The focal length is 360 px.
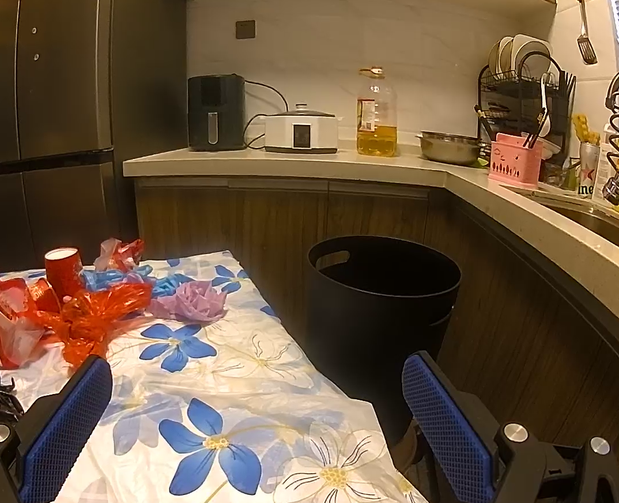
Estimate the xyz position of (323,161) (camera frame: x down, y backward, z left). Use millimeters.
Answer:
(-250, -967, -43)

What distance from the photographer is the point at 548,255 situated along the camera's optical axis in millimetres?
426

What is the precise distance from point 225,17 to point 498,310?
4.955 ft

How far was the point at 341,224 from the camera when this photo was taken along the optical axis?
3.365 feet

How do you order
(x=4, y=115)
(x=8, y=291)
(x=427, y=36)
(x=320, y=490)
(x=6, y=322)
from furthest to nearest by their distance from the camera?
(x=427, y=36) > (x=4, y=115) > (x=8, y=291) > (x=6, y=322) > (x=320, y=490)

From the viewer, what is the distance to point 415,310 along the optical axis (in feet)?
1.292

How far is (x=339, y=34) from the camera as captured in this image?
51.78 inches

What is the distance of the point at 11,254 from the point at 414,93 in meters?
1.754

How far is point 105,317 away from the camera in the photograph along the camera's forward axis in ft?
1.140

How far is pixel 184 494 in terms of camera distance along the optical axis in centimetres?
21.7

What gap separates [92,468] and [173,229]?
0.919 meters

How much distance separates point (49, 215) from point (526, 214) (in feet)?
4.124

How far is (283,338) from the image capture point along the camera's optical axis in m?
0.441

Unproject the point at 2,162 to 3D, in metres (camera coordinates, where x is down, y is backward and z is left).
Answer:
(-0.327, -0.866, 1.051)

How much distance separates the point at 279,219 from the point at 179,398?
762 millimetres

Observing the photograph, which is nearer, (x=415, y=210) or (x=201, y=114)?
(x=415, y=210)

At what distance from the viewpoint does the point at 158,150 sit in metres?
1.204

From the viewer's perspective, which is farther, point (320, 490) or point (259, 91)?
point (259, 91)

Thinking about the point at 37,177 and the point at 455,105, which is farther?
the point at 455,105

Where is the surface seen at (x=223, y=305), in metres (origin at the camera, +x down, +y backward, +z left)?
(0.073, -0.467, 0.116)

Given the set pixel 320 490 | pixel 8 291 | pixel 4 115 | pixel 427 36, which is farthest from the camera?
pixel 427 36

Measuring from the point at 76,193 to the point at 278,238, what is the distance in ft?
2.088

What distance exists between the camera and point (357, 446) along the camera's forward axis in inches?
10.54
